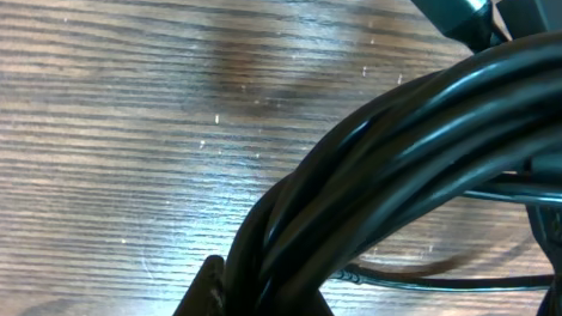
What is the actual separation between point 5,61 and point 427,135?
0.446 feet

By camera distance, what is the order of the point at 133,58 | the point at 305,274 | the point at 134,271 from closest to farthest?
the point at 305,274, the point at 133,58, the point at 134,271

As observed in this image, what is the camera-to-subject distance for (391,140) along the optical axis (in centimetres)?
7.1

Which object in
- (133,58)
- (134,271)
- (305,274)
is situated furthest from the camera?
(134,271)

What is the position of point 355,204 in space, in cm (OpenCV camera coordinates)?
(1.3, 0.8, 7.1)

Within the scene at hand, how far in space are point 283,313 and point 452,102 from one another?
1.91 inches

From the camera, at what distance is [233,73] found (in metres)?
0.132

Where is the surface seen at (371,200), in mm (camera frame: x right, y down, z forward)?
(16, 7, 70)

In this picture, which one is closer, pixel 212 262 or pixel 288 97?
pixel 212 262

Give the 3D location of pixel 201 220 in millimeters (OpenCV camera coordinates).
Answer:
(-31, 24, 149)

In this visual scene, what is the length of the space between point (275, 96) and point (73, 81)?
70mm

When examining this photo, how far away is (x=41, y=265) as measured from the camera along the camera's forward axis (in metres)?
0.152

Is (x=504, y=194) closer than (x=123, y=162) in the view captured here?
Yes

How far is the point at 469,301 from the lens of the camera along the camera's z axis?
168mm

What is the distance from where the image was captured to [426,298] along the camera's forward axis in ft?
0.548

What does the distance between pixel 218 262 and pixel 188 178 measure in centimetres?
6.0

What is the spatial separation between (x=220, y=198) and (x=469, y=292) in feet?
0.363

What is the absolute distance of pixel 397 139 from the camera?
0.230 feet

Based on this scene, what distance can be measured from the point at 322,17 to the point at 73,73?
0.284 ft

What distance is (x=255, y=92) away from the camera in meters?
0.134

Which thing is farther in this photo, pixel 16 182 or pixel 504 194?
pixel 16 182

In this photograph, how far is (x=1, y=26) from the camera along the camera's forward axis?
4.81 inches

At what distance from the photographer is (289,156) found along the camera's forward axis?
14.3 centimetres
